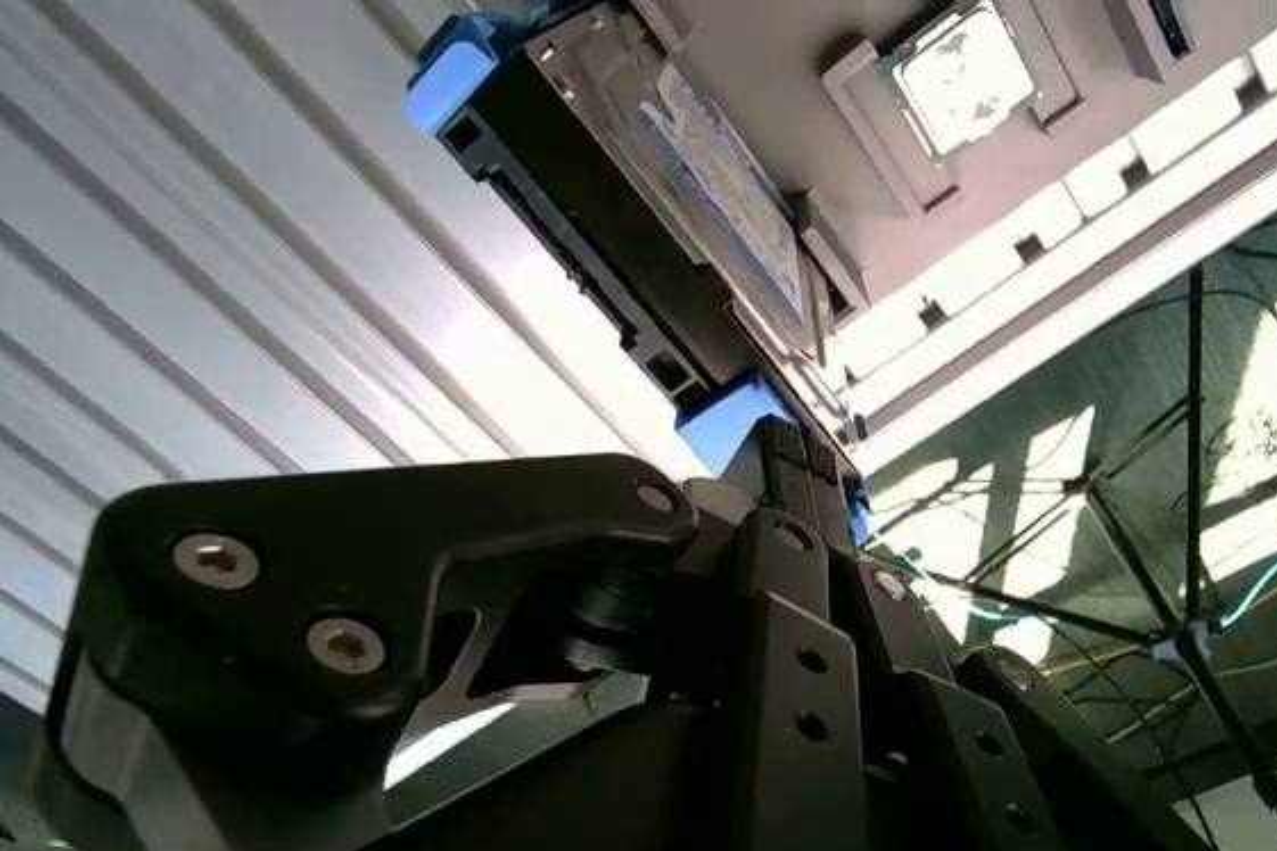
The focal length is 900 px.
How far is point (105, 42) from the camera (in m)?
0.28
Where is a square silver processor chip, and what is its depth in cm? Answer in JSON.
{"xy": [959, 73], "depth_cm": 26.7}
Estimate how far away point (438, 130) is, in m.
0.15
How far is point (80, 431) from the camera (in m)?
0.36
